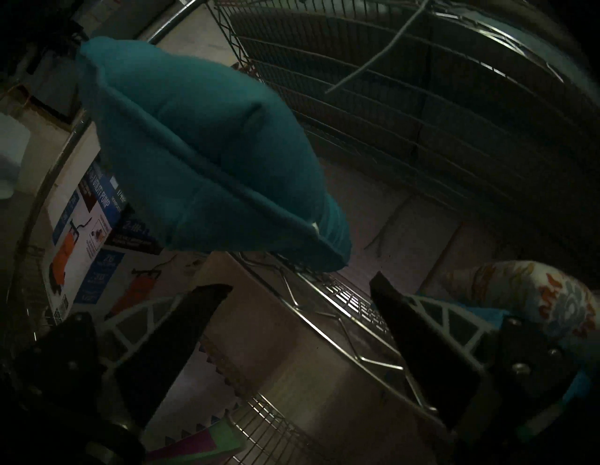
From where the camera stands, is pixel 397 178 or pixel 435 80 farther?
pixel 397 178

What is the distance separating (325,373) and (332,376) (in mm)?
22

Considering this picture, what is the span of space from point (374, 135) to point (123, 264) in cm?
61.9

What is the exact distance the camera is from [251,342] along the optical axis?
665 millimetres

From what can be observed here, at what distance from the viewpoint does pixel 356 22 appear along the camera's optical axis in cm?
30.8

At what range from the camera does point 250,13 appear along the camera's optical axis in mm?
425

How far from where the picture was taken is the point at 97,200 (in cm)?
34.3

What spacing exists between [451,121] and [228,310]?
2.475 ft

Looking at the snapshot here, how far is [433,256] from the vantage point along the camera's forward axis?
663 millimetres

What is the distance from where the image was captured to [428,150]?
48.4 centimetres

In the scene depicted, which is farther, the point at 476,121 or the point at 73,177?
the point at 73,177

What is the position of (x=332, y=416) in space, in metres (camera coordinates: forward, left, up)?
(0.554, -0.096, -0.519)

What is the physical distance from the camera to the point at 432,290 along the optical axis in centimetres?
63.9

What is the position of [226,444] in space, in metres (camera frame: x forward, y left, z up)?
(0.331, 0.125, -0.384)

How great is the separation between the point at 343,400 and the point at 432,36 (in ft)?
2.610

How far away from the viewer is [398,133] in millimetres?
505

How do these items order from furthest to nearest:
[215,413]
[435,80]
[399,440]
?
[399,440]
[215,413]
[435,80]
